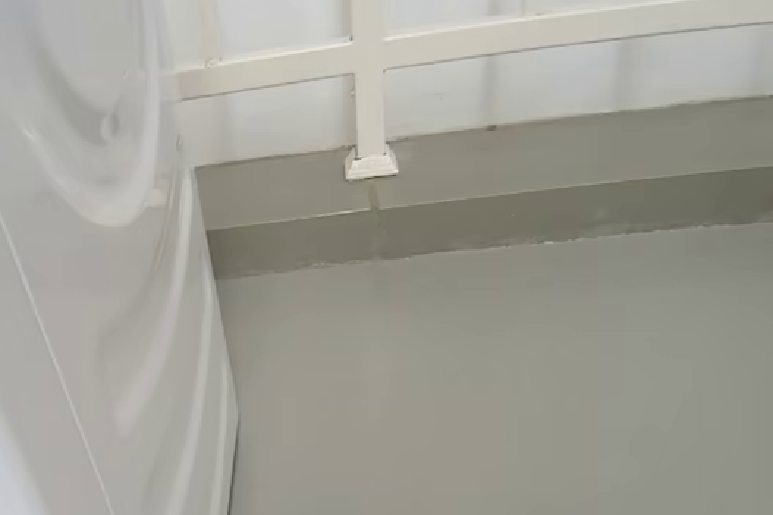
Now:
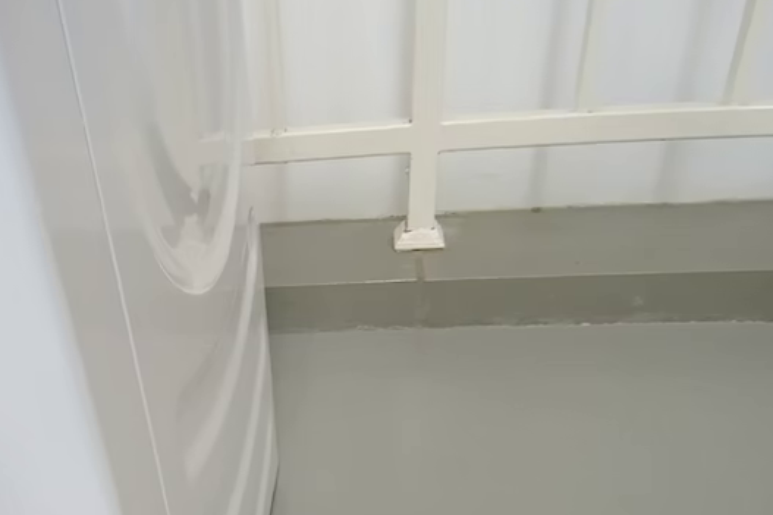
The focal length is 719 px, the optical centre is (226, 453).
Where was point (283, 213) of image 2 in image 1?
[228, 152]
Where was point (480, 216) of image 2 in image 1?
[433, 138]
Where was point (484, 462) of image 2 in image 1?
[453, 393]
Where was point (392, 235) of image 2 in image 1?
[342, 165]
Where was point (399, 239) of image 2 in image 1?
[350, 168]
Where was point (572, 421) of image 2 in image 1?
[541, 343]
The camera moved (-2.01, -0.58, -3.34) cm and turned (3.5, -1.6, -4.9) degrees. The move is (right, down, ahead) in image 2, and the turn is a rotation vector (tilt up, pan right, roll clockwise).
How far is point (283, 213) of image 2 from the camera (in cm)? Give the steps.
In image 1: (228, 152)
Lens distortion: small
Corrected for the turn = (228, 152) rotated by (-3.5, 1.6, 4.9) degrees = (271, 204)
Parallax in x = 271 − 283 = -12 px
Pixels from centre = 271 − 226 = 45 px
Depth = (focal length × move right − pixels from centre × move ahead) / parallax = (719 × (-2.01) − 45 × (-3.34)) / (-12) = (-1445.19 − (-150.3)) / (-12) = -1294.89 / (-12) = 107.9 cm
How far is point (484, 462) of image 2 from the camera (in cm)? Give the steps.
In image 1: (453, 393)
Lens distortion: small
Corrected for the turn = (453, 393) rotated by (-3.5, 1.6, 4.9) degrees = (477, 457)
Parallax in x = 477 − 484 = -7 px, too small to triangulate
Estimated depth ≈ 73.6 cm
